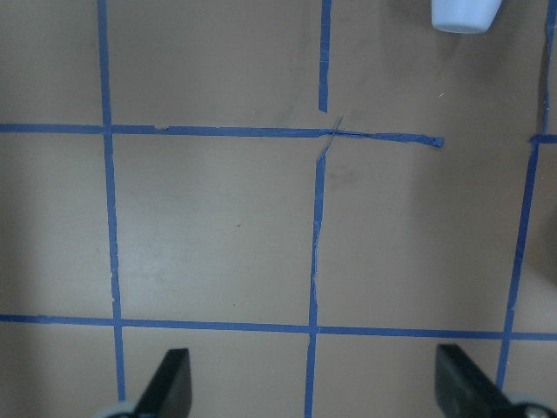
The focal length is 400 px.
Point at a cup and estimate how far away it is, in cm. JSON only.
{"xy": [466, 12], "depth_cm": 37.8}
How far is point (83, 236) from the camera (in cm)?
49.2
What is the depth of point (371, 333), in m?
0.508
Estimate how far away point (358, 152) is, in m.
0.463
